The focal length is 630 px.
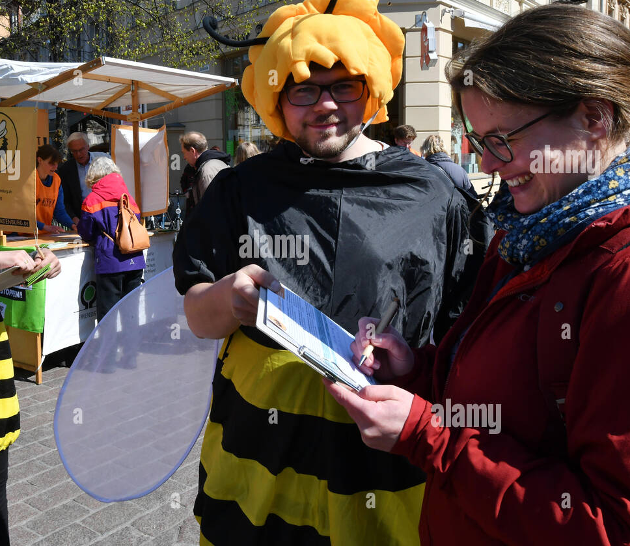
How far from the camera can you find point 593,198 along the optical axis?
1045 millimetres

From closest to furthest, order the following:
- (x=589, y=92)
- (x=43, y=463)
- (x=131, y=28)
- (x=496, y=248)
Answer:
1. (x=589, y=92)
2. (x=496, y=248)
3. (x=43, y=463)
4. (x=131, y=28)

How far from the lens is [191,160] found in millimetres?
7054

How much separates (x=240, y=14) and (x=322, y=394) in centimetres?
1112

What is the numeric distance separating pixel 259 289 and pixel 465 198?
76 cm

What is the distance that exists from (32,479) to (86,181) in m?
3.03

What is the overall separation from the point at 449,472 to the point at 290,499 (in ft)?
2.05

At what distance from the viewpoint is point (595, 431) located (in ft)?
3.00

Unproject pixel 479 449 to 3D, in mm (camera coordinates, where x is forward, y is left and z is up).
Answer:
(1041, -266, -286)

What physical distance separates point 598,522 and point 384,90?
1.17 meters

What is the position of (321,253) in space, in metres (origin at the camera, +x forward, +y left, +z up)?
(1.62, -0.01, 0.05)

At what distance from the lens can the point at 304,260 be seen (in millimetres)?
1625

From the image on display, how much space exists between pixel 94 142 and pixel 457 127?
9.43 meters

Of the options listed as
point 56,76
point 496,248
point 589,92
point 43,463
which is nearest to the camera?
point 589,92

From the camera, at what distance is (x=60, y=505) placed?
124 inches

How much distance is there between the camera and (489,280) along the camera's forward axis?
1.37m

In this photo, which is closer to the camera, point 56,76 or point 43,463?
point 43,463

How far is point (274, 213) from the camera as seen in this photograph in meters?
1.66

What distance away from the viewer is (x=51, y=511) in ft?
10.2

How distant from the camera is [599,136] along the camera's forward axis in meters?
1.09

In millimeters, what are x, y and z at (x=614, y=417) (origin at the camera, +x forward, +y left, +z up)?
(895, -411, -199)

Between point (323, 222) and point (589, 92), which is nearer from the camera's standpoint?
point (589, 92)

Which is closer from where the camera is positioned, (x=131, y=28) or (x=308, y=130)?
(x=308, y=130)
